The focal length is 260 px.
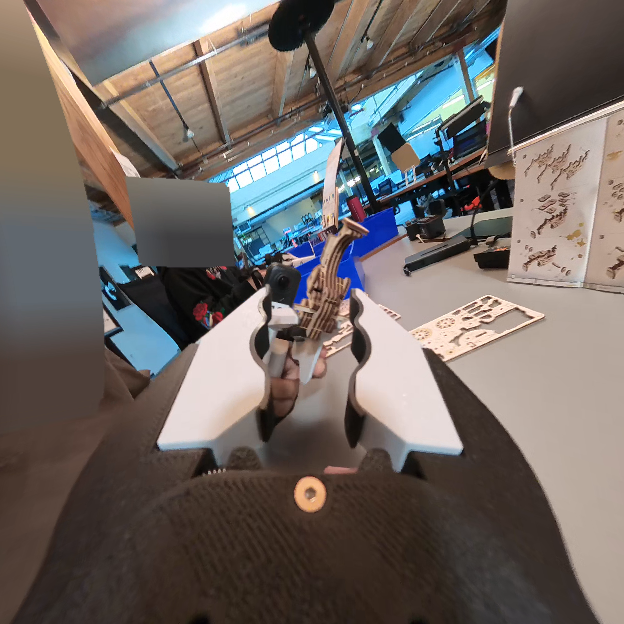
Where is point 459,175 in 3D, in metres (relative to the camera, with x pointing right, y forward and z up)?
(1.124, 2.018, 1.042)

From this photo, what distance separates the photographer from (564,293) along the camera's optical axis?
0.294 metres

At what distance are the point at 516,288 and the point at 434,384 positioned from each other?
360 mm

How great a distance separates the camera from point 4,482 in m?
0.172

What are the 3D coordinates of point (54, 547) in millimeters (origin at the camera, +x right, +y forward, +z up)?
(-46, 46, -42)

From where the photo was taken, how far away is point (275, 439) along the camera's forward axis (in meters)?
0.310

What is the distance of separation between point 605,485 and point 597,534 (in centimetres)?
2.9

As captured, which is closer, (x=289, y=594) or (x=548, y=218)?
(x=289, y=594)

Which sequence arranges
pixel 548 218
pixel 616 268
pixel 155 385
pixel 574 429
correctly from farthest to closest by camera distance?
1. pixel 548 218
2. pixel 616 268
3. pixel 574 429
4. pixel 155 385

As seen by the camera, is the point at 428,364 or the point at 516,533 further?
the point at 428,364

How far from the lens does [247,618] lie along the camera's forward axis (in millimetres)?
37

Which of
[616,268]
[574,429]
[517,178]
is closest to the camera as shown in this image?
[574,429]

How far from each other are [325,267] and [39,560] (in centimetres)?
26.0

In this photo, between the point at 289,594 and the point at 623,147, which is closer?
the point at 289,594

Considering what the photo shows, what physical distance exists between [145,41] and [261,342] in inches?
108.64

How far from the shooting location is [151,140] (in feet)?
13.633

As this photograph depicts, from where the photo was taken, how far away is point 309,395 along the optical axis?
359 millimetres

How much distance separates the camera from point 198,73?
146.49 inches

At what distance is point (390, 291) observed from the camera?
554 mm

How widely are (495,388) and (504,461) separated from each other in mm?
209

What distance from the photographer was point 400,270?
0.645m

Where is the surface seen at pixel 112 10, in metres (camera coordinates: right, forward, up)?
(-1.308, 1.728, 1.968)
